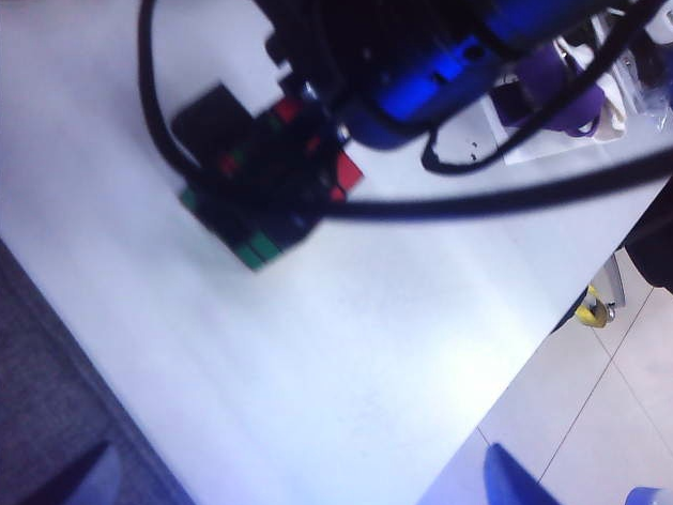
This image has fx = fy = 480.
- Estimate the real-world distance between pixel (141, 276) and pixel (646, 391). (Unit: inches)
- Looks like 73.0 inches.
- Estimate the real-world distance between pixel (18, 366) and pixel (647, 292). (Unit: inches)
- Looks like 80.8 inches.
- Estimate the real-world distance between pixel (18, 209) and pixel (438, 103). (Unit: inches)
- Looks like 7.4 inches.
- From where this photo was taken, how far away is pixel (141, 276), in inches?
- Maybe 9.4 inches.
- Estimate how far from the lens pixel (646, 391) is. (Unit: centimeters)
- It's 162.5 centimeters away.
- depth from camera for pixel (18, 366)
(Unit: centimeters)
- Its depth is about 18.8 centimeters.
